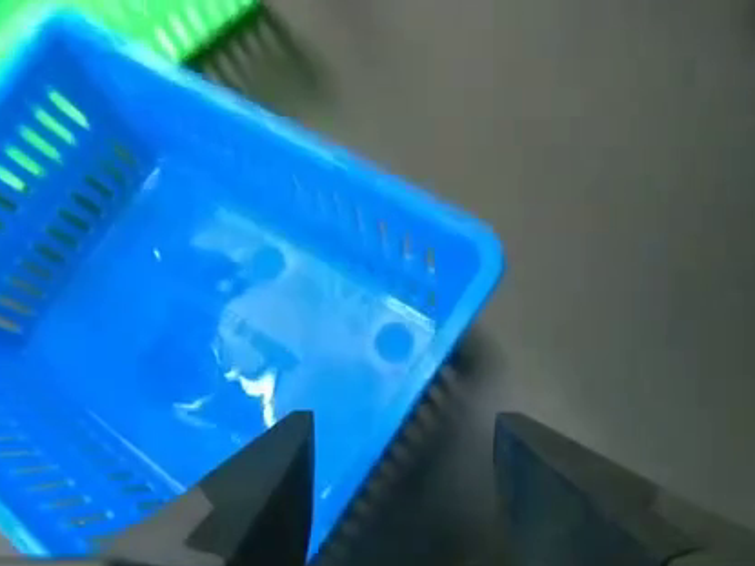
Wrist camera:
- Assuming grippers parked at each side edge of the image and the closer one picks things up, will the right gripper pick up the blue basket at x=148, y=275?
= no
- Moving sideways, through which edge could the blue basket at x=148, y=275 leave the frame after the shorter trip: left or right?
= left
